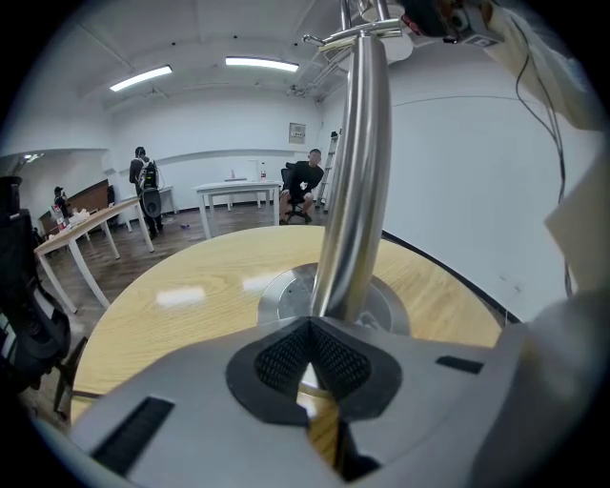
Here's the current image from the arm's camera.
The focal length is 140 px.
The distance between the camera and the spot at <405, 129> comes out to 5 feet.
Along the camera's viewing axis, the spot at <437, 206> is 5 feet out.
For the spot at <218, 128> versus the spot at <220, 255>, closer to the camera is the spot at <220, 255>.
